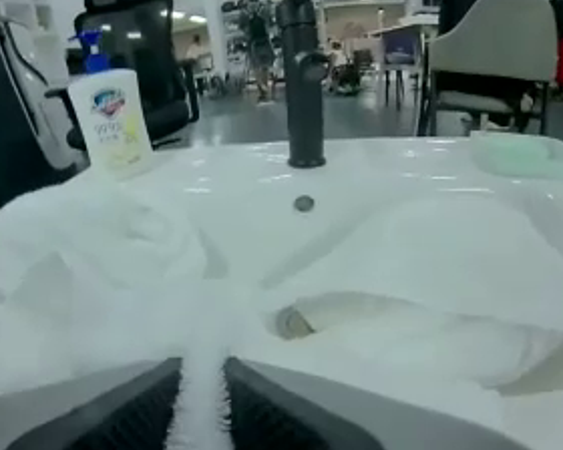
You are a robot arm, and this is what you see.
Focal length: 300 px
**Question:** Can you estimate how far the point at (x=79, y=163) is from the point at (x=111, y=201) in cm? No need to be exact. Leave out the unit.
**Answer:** 140

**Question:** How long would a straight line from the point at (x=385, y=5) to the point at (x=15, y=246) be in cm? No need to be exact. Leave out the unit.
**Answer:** 673

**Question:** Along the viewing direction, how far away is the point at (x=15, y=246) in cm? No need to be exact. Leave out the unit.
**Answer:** 21

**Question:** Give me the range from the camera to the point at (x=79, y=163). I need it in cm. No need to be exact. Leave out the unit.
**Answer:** 136

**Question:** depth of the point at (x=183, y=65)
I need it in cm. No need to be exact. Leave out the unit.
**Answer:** 113

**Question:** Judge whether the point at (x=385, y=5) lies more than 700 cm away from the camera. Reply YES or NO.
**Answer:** NO.

